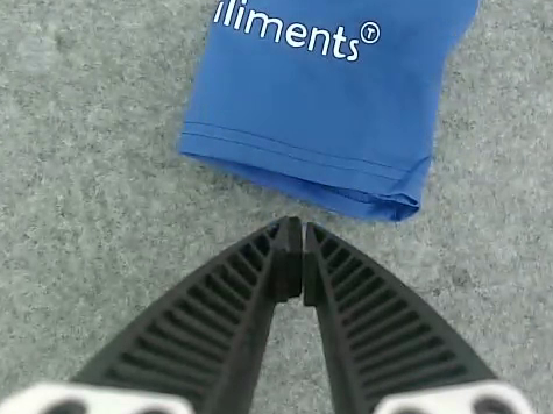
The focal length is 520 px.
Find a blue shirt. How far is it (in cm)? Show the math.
Location: (326, 101)
Edge pixels: (214, 16), (438, 101)
Apparent span = √((438 - 214)² + (101 - 16)²) = 240 px
Physical span ≈ 13.2 cm
Depth = focal length × physical span / apparent span = 520 × 13.2 / 240 = 28.6 cm
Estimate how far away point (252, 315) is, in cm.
10.1
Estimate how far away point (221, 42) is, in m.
0.27
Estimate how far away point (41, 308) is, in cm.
26.2
